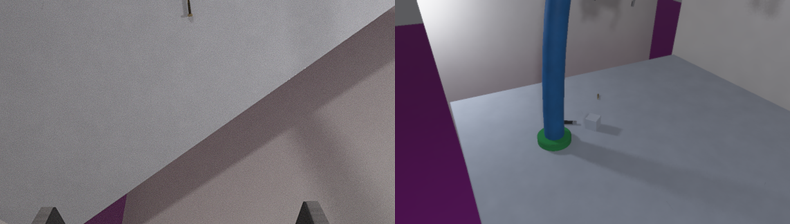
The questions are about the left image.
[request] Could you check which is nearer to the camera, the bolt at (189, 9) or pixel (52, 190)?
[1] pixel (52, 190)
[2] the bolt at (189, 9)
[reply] [2] the bolt at (189, 9)
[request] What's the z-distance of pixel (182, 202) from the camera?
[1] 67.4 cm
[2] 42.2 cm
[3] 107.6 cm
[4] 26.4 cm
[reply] [1] 67.4 cm
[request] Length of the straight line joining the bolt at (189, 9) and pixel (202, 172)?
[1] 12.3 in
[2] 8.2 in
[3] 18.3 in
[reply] [3] 18.3 in
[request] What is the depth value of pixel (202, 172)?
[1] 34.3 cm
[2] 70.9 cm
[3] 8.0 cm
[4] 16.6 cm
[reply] [2] 70.9 cm
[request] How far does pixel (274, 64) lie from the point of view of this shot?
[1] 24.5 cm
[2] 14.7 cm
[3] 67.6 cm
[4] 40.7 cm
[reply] [4] 40.7 cm
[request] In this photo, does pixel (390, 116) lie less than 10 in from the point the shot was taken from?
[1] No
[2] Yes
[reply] [1] No
